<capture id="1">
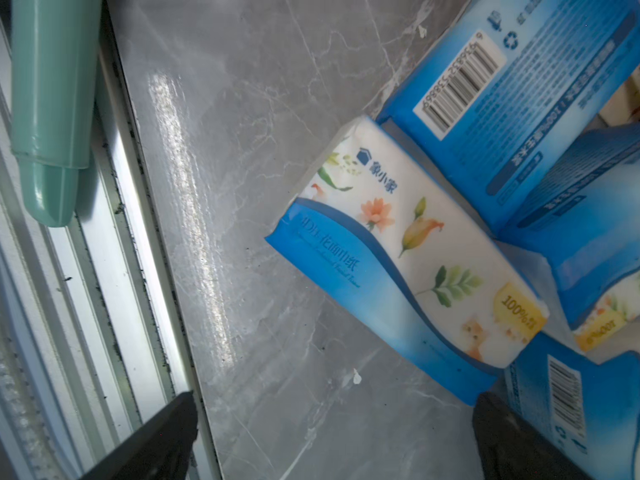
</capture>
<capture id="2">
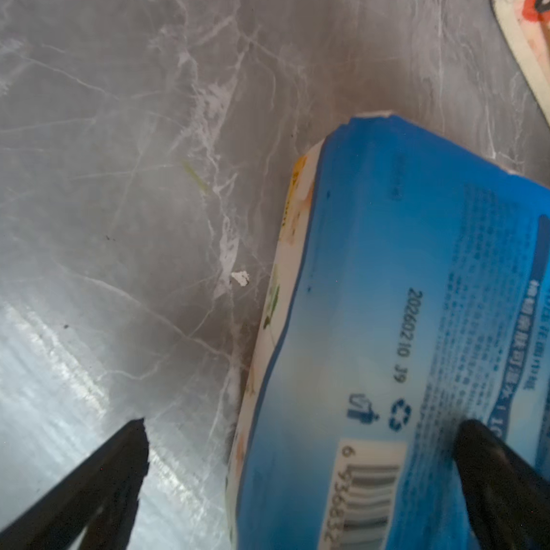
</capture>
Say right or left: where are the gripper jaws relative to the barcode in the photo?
Left.

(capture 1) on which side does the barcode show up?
Right.

